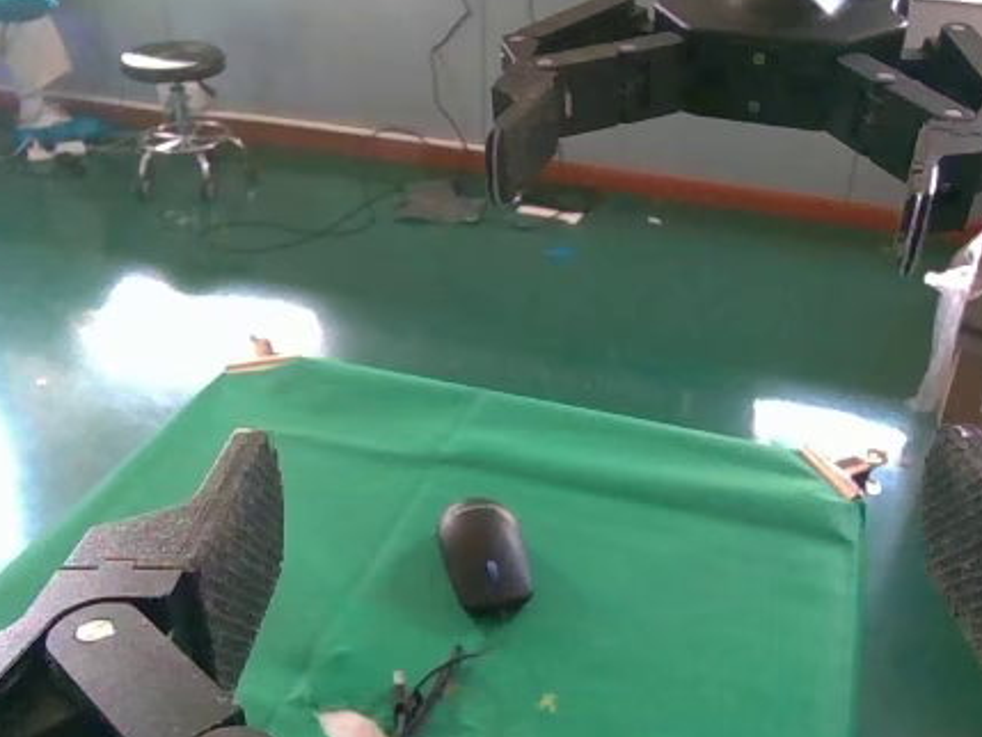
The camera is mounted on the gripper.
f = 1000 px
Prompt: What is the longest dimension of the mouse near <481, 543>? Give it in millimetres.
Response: 84 mm.

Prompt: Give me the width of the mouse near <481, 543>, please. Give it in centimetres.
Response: 5.6 cm.

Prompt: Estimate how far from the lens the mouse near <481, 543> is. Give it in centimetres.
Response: 69.7 cm.

